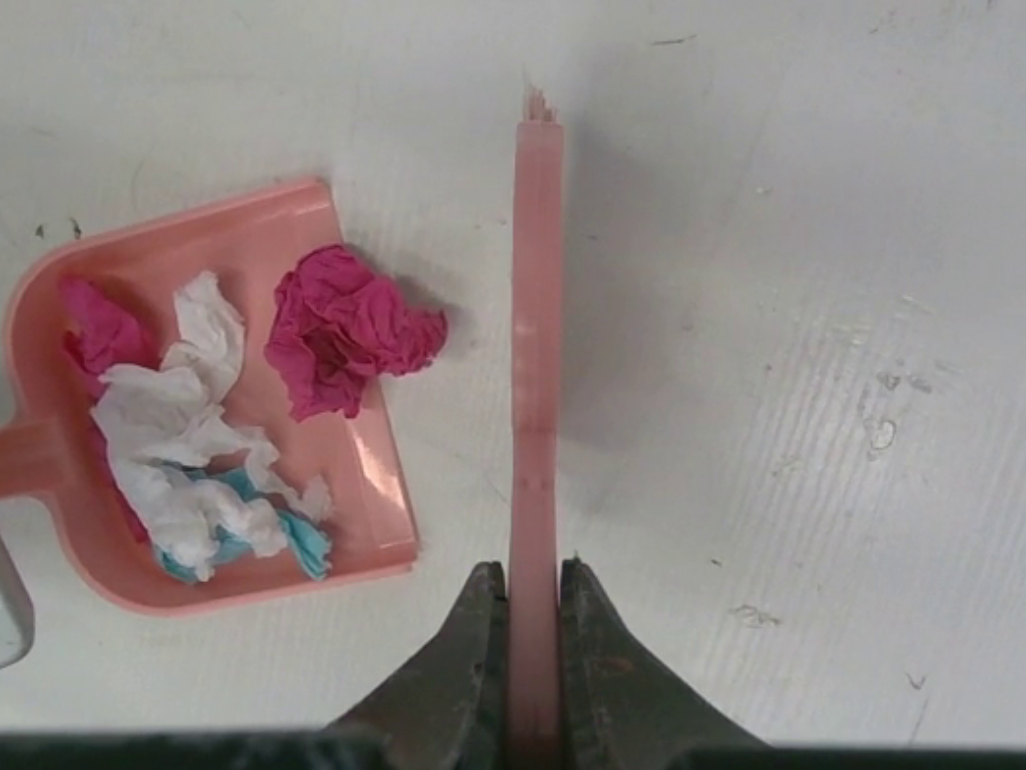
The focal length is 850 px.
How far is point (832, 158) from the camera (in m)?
0.273
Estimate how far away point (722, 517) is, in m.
0.300
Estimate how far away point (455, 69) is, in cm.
28.8
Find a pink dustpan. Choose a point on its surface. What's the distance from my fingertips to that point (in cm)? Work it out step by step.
Where the fingertips would meet: at (529, 572), depth ≈ 14.9 cm
Pink dustpan: at (240, 236), depth ≈ 31.1 cm
Forward = object depth - fingertip depth = 31.1 - 14.9 = 16.2 cm
Right of the fingertips ≈ -10.8 cm
Down from the fingertips ≈ -10.4 cm
Straight-line distance = √(forward² + right² + down²) = √(16.2² + (-10.8)² + (-10.4)²) = 22.1 cm
